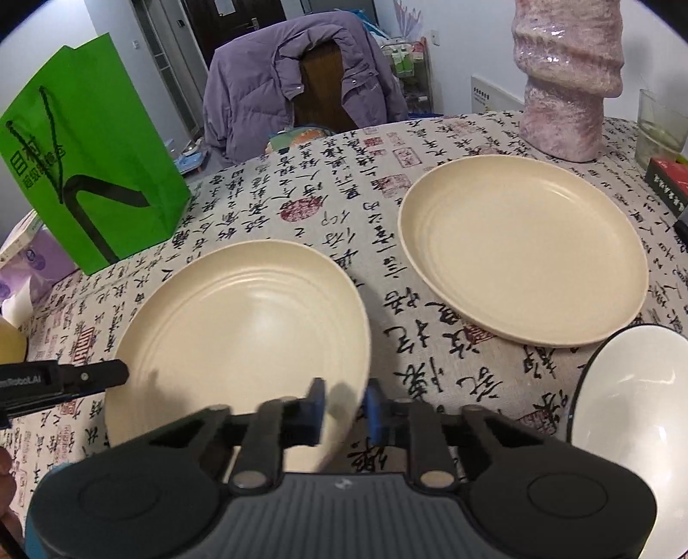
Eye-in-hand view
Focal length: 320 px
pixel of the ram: ram not visible
green paper bag in view: yep
pixel of the purple jacket: 297,84
